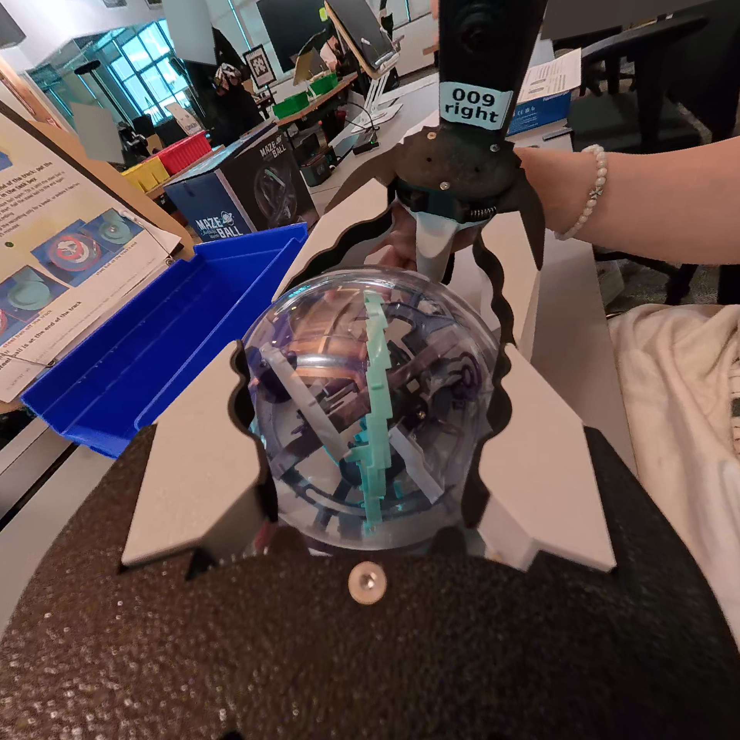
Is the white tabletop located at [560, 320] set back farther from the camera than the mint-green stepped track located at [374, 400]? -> yes
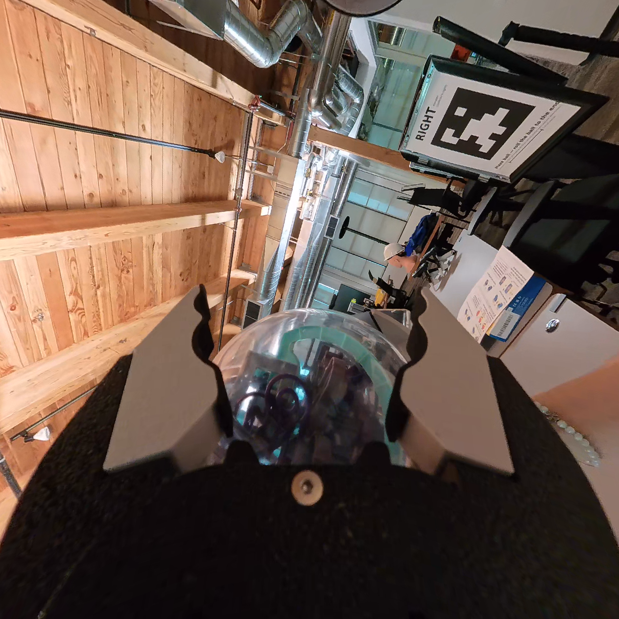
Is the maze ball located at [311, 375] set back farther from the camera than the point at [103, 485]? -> yes
